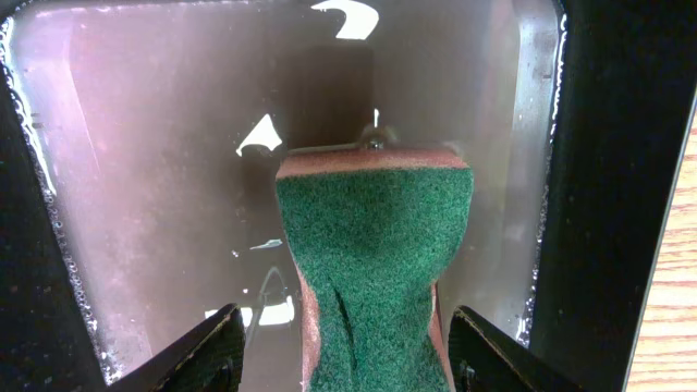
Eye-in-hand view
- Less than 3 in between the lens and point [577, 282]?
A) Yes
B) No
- B
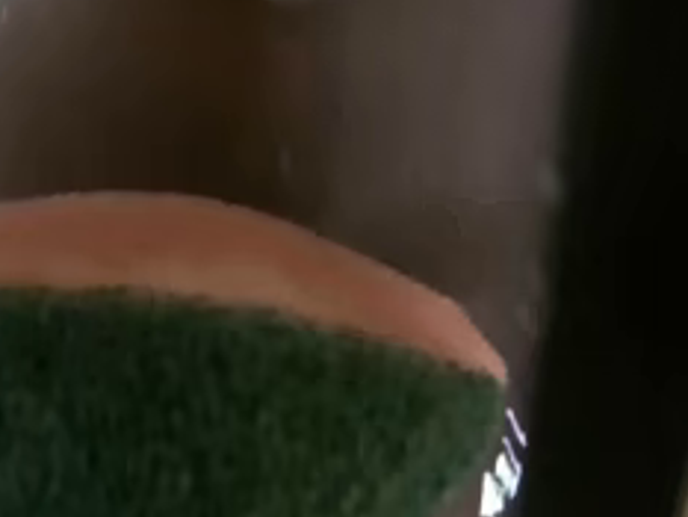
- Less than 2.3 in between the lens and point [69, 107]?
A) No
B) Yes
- A
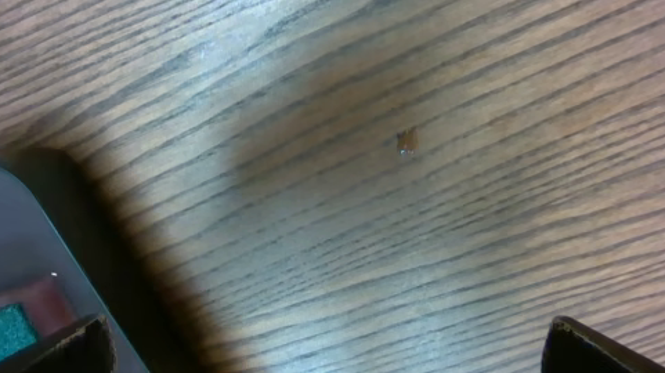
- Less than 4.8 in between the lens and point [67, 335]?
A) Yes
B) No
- A
